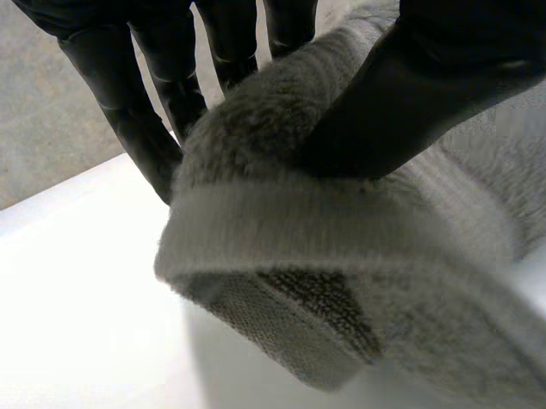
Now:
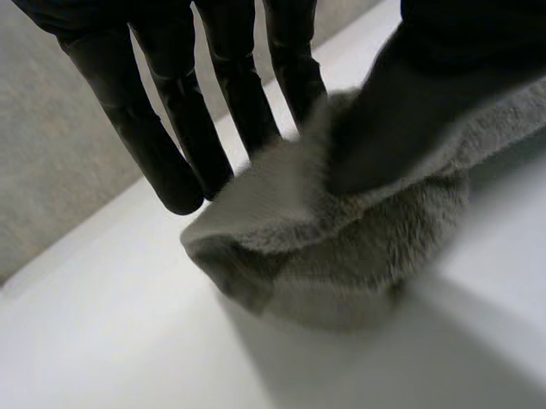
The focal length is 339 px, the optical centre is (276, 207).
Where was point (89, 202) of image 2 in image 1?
[71, 164]
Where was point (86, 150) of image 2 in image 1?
[77, 114]
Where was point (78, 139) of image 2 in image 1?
[72, 102]
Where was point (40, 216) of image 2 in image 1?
[19, 168]
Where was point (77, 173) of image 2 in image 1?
[65, 134]
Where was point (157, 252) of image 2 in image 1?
[126, 230]
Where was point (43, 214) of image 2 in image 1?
[23, 167]
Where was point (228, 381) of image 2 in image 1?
[163, 355]
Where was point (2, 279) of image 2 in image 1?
out of view
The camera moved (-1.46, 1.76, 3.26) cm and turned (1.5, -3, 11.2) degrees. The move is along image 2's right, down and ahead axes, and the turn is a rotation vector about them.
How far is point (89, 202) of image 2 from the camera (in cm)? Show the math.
In image 1: (71, 164)
Lens distortion: small
Corrected for the turn = (71, 164) rotated by (-1.5, 3, -11.2) degrees = (91, 212)
Shift in y = 212 − 202 = 10 px
Pixels from centre = 212 − 207 = 5 px
Depth = (focal length × move down − pixels from centre × move ahead) ÷ shift = (339 × 1.76 − 5 × 3.26) ÷ 10 = (596.64 − 16.3) ÷ 10 = 580.34 ÷ 10 = 58.0 cm
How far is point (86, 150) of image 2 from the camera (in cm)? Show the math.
In image 1: (77, 114)
Lens distortion: small
Corrected for the turn = (77, 114) rotated by (-1.5, 3, -11.2) degrees = (88, 163)
Shift in y = 163 − 150 = 13 px
Pixels from centre = 163 − 207 = -44 px
Depth = (focal length × move down − pixels from centre × move ahead) ÷ shift = (339 × 1.76 − (-44) × 3.26) ÷ 13 = (596.64 − (-143.44)) ÷ 13 = 740.08 ÷ 13 = 56.9 cm
